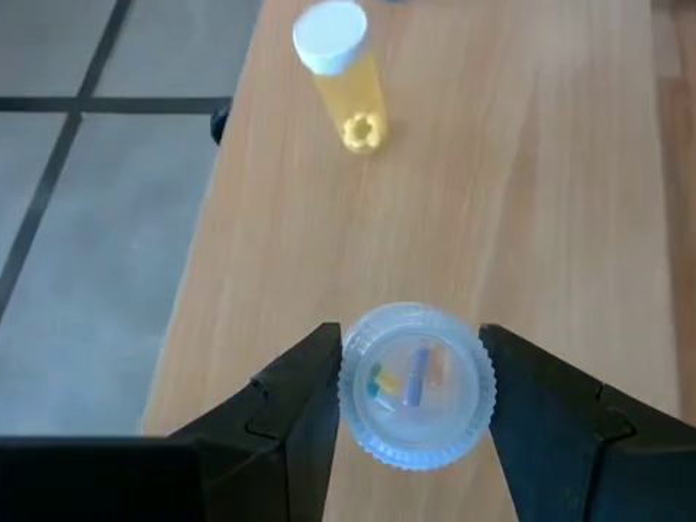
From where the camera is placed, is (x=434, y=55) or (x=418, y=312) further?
(x=434, y=55)

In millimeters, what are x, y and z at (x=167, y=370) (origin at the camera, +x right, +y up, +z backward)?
(-73, -44, -193)

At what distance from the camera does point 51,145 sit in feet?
5.59

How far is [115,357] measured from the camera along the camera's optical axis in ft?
4.46

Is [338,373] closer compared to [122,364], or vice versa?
[338,373]

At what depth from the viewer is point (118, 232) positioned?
4.940 feet

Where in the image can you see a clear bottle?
(415, 390)

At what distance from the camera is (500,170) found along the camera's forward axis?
0.19 m

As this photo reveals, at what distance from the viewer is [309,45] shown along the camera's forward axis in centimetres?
15.7

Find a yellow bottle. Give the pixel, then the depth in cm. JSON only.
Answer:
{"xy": [341, 76], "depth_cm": 16.3}

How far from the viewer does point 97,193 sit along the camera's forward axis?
1.58 m

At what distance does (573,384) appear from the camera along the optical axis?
7.2cm

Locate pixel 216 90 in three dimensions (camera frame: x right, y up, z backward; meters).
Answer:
(-0.437, 0.571, -1.602)

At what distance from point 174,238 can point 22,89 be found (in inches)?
39.19

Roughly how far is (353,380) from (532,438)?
1.37 inches

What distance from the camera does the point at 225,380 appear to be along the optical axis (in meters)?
0.18

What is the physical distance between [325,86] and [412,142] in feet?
0.16

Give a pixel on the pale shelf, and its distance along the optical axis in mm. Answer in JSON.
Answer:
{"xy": [532, 189], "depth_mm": 181}

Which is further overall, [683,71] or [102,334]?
[102,334]

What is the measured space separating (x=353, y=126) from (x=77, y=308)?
150.9 cm
